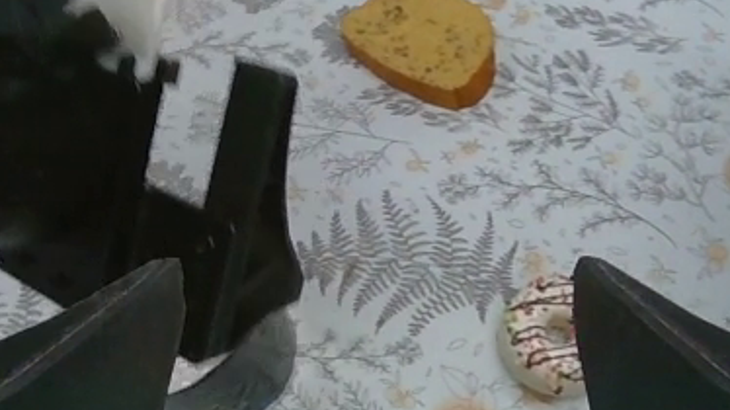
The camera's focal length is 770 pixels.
To centre the doughnut in the photo, should the doughnut be slid left or right, as seen from the camera?
Answer:
left
Pulling the doughnut to centre it in the picture: is the trailing edge its right or left side?
Answer:
right
